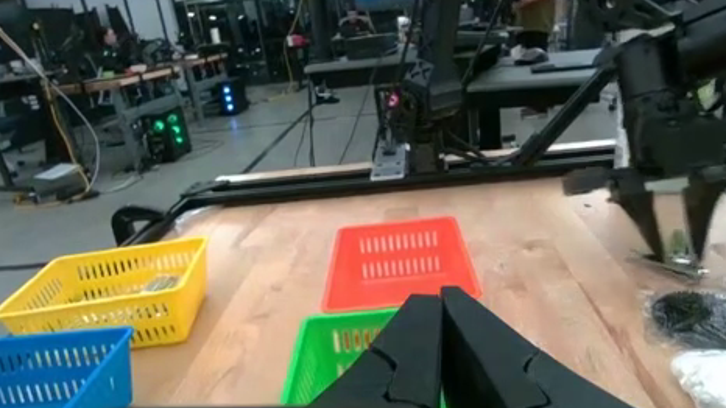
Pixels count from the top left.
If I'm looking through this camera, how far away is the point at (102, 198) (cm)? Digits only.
365.0
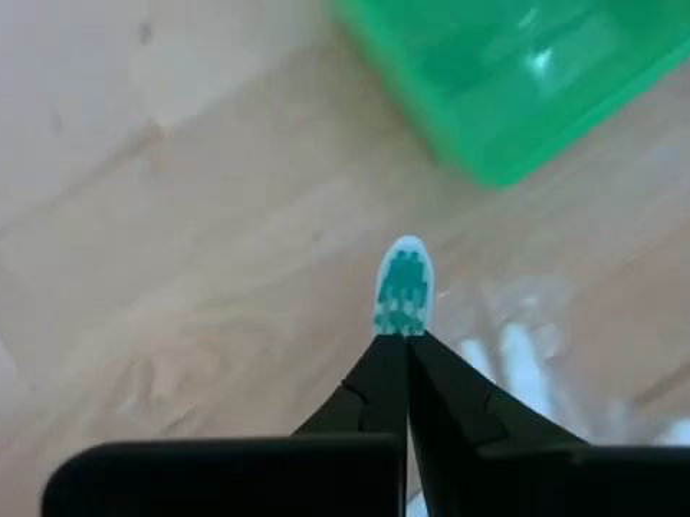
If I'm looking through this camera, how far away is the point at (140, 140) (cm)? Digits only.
18.1
